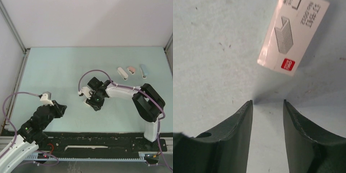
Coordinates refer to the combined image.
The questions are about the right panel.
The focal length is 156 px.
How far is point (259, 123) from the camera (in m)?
0.169
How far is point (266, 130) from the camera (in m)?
0.172
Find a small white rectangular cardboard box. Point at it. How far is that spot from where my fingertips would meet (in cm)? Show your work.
Where the fingertips would meet: pixel (267, 104), depth ≈ 14.9 cm
Small white rectangular cardboard box: pixel (293, 34), depth ≈ 10.2 cm
Ahead = object depth - fingertip depth = 10.2 - 14.9 = -4.7 cm
Right of the fingertips ≈ 1.8 cm
Down from the fingertips ≈ -5.1 cm
Straight-line distance = √(ahead² + right² + down²) = √((-4.7)² + 1.8² + (-5.1)²) = 7.2 cm
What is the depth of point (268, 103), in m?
0.154
